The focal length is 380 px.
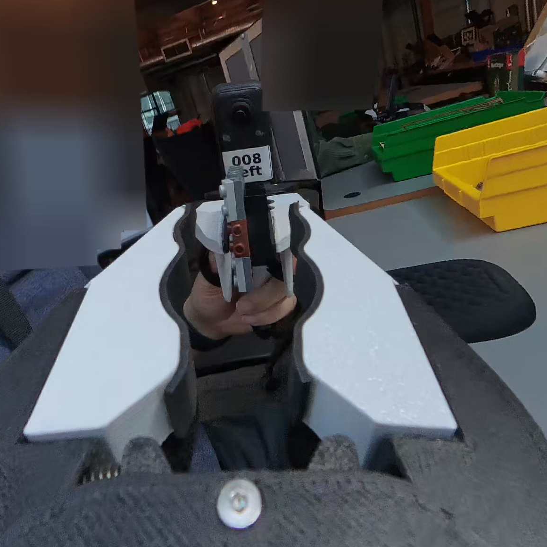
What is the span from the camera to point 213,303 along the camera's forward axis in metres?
0.29

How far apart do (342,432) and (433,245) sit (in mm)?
500

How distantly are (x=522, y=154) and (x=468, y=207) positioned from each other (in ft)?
0.35

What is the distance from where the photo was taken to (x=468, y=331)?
33.9 cm

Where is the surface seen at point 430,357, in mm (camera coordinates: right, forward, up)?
(30, 79, -16)

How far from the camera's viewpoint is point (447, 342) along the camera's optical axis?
8.3cm

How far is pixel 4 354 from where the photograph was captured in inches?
8.90

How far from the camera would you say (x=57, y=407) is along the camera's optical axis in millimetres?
66

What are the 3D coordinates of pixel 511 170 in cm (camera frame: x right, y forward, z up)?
(27.4, 45.3, 12.3)

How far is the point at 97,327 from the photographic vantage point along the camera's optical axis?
0.08 m

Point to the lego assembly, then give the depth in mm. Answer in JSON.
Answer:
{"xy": [236, 237], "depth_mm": 158}

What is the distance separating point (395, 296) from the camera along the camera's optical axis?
0.09 meters

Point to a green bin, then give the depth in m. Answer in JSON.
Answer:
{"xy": [411, 147], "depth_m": 0.758}

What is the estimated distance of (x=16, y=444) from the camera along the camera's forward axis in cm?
6.1
